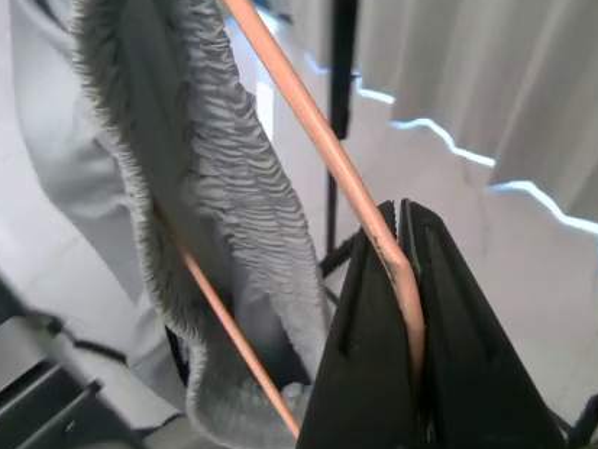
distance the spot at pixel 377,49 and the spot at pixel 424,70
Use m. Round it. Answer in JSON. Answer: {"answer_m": 0.2}
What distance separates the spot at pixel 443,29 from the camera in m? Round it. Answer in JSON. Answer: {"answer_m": 1.3}
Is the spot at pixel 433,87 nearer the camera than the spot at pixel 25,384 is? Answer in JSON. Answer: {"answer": false}
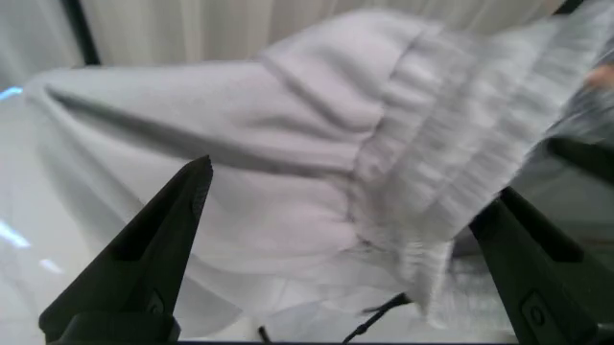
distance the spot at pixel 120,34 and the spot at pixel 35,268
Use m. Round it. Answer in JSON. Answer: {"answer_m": 0.8}
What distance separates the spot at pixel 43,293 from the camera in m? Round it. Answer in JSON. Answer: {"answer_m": 0.9}
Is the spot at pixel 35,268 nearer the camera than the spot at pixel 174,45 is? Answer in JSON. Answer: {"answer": true}
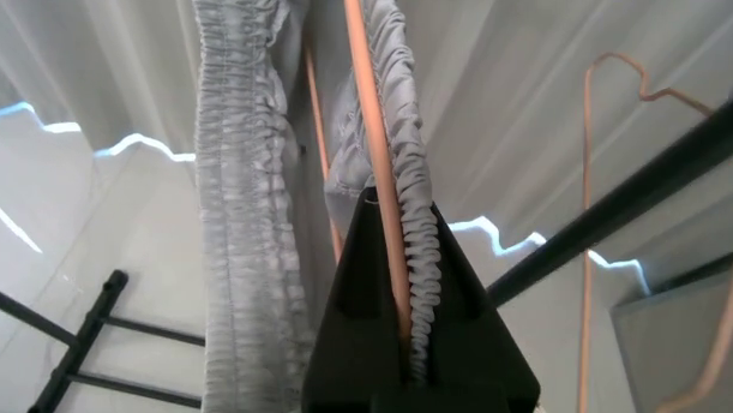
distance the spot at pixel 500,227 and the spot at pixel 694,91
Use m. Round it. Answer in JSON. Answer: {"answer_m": 0.7}
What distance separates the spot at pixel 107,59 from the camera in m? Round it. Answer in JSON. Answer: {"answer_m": 1.0}
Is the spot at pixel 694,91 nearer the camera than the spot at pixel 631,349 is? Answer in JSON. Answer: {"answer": true}
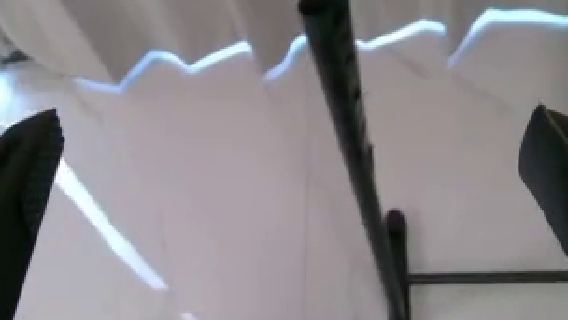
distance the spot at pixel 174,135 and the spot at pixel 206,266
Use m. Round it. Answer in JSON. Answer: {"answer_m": 0.3}
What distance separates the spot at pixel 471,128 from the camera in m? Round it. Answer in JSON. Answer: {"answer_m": 1.2}
